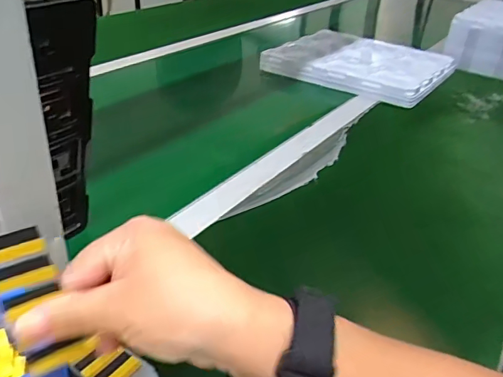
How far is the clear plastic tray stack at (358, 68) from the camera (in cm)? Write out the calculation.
Opposite edges: (268, 48), (437, 86)
Real size ≈ 34.0 cm
Size in pixels = √((437 - 268)² + (86 - 48)²) = 173 px
Focal length ≈ 470 px
Distance from the camera = focal length × real size / size in pixels = 470 × 34.0 / 173 = 92.4 cm
